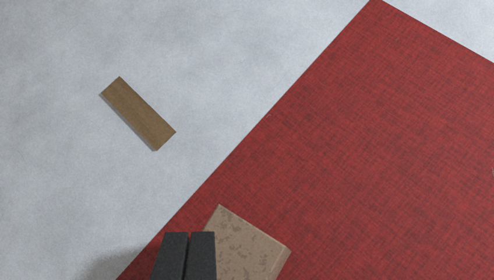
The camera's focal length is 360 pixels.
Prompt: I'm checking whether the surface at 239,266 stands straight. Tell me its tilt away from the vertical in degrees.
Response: ~90°

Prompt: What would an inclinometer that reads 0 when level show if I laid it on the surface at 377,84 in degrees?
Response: ~0°

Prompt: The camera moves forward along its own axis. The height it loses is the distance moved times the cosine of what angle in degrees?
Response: ~20°

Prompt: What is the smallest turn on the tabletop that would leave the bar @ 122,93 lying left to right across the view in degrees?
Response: ~45°

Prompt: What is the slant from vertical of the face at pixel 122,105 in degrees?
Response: ~90°

